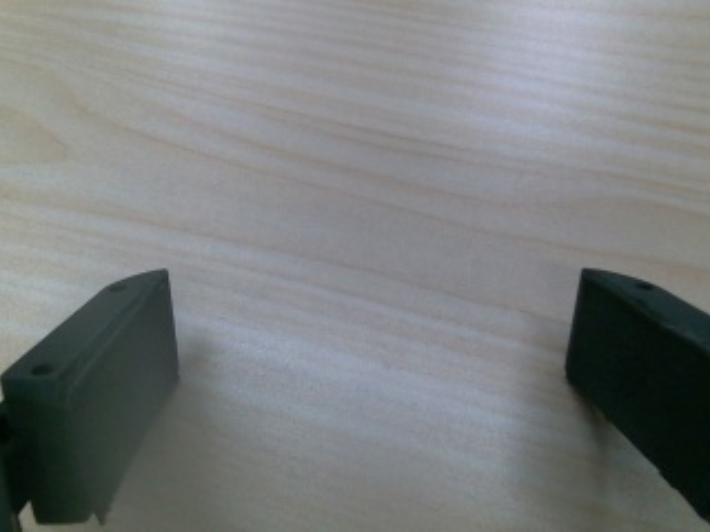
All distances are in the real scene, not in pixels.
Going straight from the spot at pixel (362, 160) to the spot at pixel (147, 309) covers 2.9in.
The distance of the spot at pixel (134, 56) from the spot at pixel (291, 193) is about 2.9in.
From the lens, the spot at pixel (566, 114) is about 5.6in away.
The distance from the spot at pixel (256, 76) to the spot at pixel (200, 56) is 0.8in.
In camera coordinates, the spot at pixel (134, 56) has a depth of 5.7in.
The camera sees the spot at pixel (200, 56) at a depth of 5.8in.
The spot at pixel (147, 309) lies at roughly 3.0in from the camera.
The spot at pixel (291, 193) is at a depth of 4.9in.
